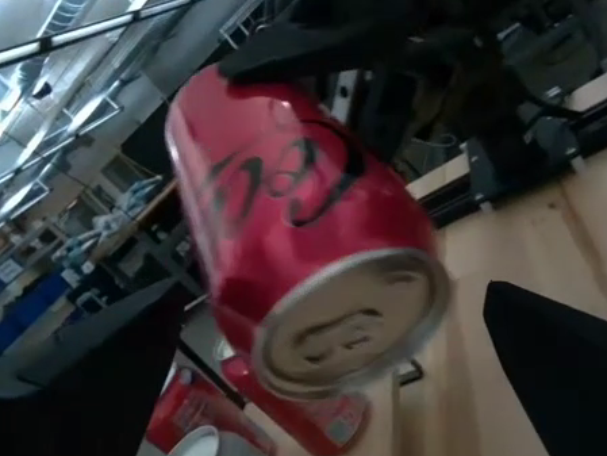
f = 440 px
The depth of point (202, 214) is 4.9 inches.
Compared with point (143, 428), point (123, 56) is farther from the lens by 183.7 inches.
As the crow flies, point (604, 276) to point (202, 214) is 14.4 inches.
Measured from the camera, point (250, 134) is 5.2 inches away.
Along the camera's viewing axis, point (333, 173) is 4.5 inches out.
From where the picture was taken, point (218, 41) is about 185.3 inches away.
The estimated depth of point (604, 276) from the camera is 14.1 inches.
The 3D distance between point (333, 173) and point (123, 56) comes to 211.8 inches.
